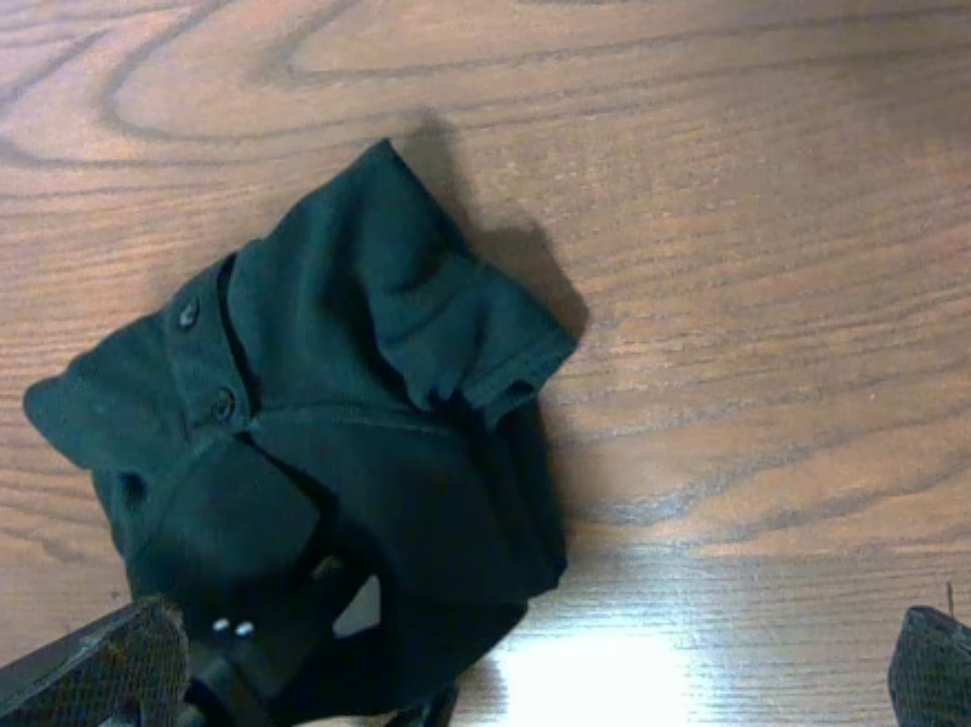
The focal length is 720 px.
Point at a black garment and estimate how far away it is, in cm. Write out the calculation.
Pixel: (295, 420)
Opposite edges: (213, 267), (483, 652)
Size in pixels = sqrt((483 - 213)^2 + (652 - 267)^2) = 470 px
Real size ≈ 19.5 cm
Distance = focal length * real size / size in pixels = 720 * 19.5 / 470 = 29.9 cm
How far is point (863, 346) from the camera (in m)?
0.280
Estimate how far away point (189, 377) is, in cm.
29.4
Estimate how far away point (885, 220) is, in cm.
27.9
